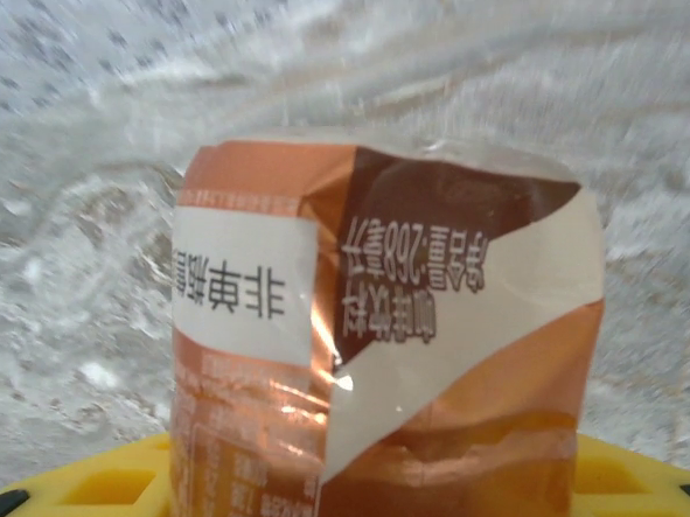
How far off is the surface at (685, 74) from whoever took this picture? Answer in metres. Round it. 0.24 metres.
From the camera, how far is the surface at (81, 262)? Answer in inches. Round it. It's about 13 inches away.
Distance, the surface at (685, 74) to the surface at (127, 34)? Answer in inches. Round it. That's roughly 16 inches.
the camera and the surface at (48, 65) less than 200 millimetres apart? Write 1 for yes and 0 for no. 0
